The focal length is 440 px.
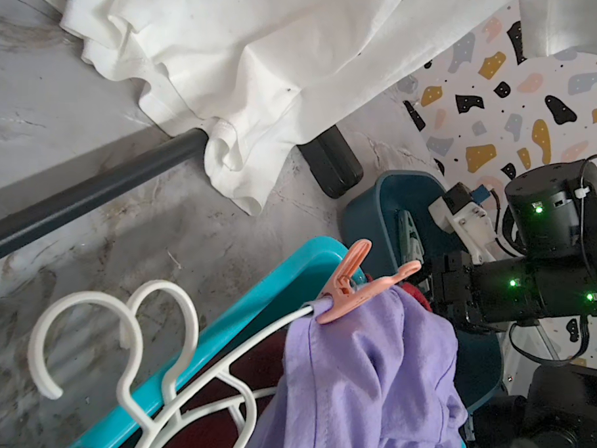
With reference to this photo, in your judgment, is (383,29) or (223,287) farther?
(223,287)

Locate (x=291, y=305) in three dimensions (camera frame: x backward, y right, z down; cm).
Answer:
(-32.3, -0.5, 5.6)

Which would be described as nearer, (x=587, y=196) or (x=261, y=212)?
(x=587, y=196)

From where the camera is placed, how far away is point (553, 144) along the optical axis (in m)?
0.66

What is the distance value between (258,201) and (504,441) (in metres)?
0.37

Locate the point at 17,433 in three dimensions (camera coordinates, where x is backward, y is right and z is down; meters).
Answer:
(-0.252, -0.158, 0.110)

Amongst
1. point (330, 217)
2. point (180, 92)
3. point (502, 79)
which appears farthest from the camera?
point (502, 79)

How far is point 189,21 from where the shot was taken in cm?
38.2

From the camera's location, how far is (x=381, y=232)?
437 millimetres

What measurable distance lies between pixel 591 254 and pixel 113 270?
0.37 metres

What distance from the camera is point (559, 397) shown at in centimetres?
44.1

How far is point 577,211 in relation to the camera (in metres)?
0.35

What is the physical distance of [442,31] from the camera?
0.32m

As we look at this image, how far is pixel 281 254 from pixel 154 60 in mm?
195

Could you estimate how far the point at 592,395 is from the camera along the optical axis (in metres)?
0.43

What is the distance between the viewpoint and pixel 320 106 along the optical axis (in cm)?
41.4

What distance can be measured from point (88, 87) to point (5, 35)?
0.06 m

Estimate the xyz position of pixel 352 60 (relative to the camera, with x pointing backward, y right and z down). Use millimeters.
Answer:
(-359, 44, -125)

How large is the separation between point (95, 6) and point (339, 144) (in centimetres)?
25.3

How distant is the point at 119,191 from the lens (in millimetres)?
311

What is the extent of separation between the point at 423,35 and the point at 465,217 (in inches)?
8.34

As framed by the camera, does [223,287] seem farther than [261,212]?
No

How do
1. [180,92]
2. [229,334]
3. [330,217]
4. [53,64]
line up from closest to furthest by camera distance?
[229,334] → [53,64] → [180,92] → [330,217]
